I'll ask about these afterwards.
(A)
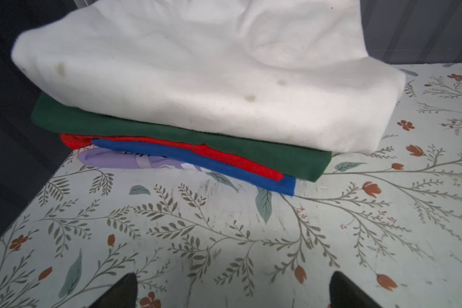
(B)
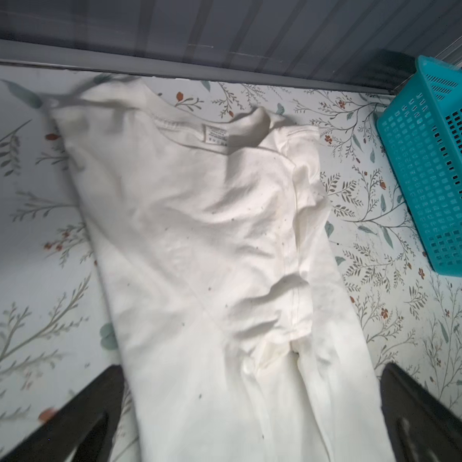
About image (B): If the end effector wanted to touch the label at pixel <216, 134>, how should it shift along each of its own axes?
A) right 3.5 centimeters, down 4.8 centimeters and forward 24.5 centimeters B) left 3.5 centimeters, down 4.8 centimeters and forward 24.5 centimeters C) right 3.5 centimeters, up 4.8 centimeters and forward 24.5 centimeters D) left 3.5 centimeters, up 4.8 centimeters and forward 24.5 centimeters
D
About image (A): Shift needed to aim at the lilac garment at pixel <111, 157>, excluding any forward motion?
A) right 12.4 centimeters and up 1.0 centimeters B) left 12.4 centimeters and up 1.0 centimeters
B
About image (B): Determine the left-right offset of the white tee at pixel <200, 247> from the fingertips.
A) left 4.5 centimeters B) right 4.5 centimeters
A
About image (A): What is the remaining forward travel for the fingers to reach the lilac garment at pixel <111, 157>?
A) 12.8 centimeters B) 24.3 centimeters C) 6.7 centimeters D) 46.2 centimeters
A
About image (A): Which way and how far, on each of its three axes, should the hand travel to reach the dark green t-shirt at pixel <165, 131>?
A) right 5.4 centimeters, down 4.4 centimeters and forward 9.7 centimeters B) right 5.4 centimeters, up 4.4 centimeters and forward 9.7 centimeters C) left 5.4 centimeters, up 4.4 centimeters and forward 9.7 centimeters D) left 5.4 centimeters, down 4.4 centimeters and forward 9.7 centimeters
C
